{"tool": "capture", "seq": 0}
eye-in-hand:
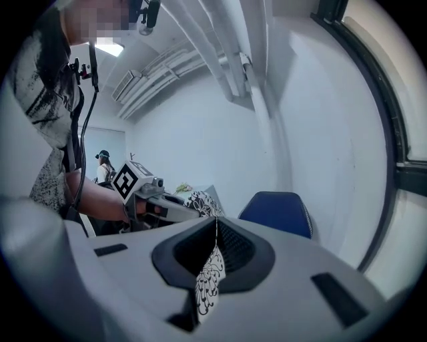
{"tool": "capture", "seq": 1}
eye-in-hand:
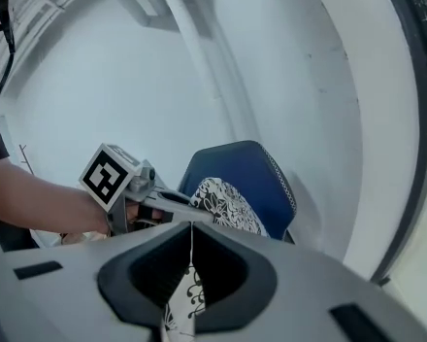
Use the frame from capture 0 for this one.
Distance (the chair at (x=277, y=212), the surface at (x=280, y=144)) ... 97 centimeters
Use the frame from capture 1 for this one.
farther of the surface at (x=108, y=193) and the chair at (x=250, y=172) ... the chair at (x=250, y=172)
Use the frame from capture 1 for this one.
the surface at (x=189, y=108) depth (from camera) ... 133 centimeters
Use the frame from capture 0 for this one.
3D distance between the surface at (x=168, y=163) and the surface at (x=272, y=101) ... 217 centimeters
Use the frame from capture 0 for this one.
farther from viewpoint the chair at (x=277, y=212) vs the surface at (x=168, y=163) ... the surface at (x=168, y=163)
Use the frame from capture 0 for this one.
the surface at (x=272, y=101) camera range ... 105 centimeters
